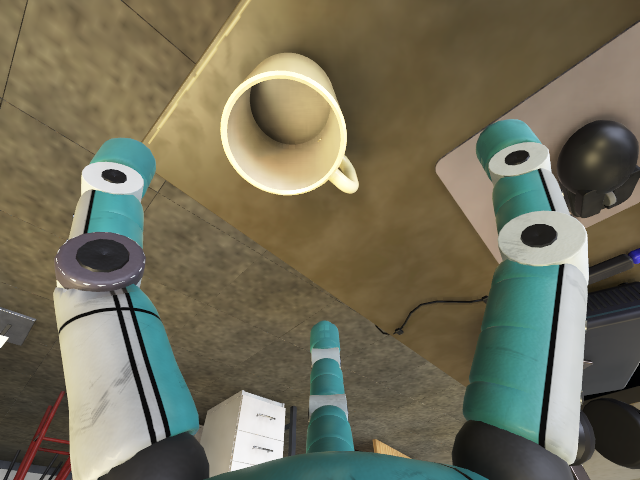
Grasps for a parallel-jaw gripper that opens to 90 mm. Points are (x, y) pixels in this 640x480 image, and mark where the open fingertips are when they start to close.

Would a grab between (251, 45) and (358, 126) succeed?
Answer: Yes

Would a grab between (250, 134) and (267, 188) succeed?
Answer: No

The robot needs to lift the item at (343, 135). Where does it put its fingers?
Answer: [[242, 73], [335, 126]]

